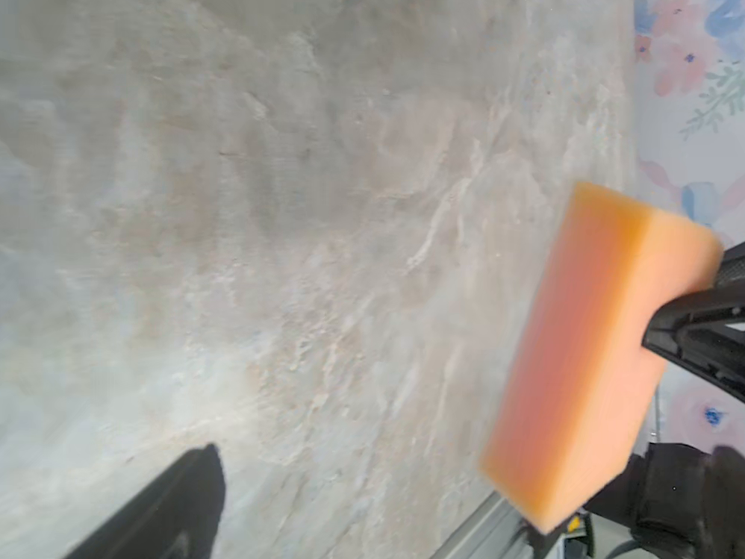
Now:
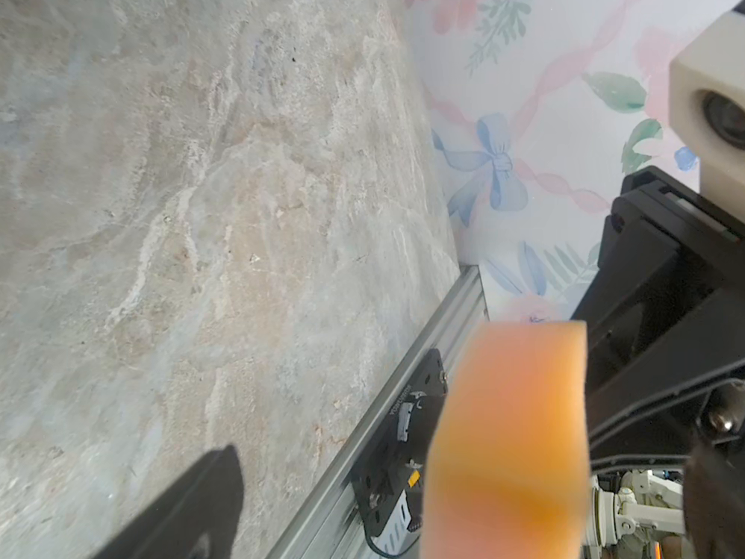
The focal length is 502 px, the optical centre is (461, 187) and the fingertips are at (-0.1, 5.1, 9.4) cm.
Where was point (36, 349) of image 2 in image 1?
[366, 269]
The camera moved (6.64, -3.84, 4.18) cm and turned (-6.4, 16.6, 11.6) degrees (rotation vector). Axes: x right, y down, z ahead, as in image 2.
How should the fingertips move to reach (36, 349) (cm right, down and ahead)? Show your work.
In image 1: (366, 269)
Lens distortion: small
Without the rotation = (366, 269) rotated by (6.4, -16.6, -11.6) degrees = (221, 252)
Disparity in x = 221 − 36 = 185 px
Pixels from centre = 221 − 461 = -240 px
Depth = (focal length × move right − pixels from centre × move ahead) ÷ disparity = (502 × 6.64 − (-240) × 4.18) ÷ 185 = (3333.28 − (-1003.2)) ÷ 185 = 4336.48 ÷ 185 = 23.4 cm
Right of the camera ≈ -19.8 cm
Down from the camera ≈ 7.1 cm
From the fingertips = (right, down, depth) − fingertips = (-19.8, 7.1, 23.4) − (-0.1, 5.1, 9.4) = (-19.7, 2.0, 14.0) cm
Between the fingers? no
